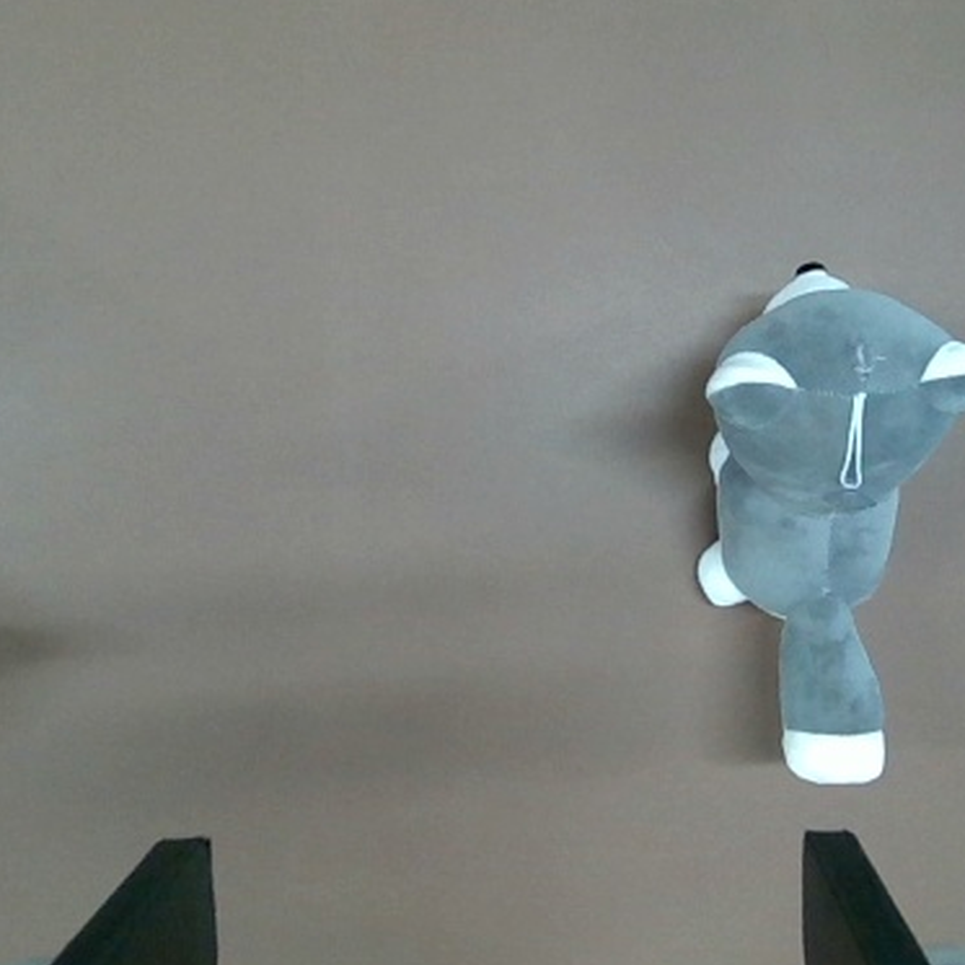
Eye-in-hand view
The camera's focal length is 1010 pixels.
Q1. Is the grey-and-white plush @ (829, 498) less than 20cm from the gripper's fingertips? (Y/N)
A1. N

